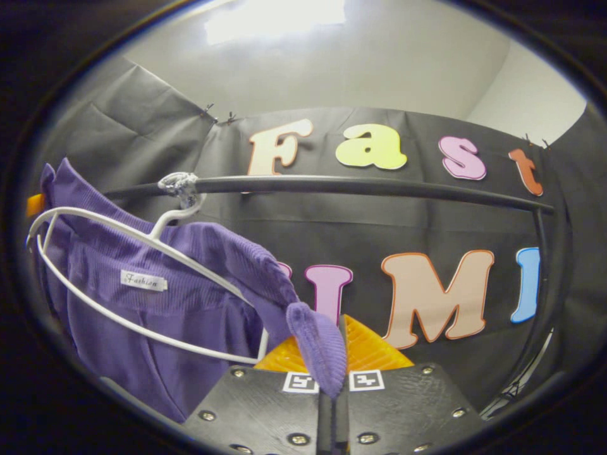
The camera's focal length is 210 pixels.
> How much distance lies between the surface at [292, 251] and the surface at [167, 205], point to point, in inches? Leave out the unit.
17.9
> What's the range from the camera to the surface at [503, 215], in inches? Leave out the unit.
16.0
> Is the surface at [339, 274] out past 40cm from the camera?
yes
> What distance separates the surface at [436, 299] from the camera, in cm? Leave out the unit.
38.6
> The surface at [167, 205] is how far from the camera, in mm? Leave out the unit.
556
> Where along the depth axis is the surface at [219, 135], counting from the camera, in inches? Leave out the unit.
33.3
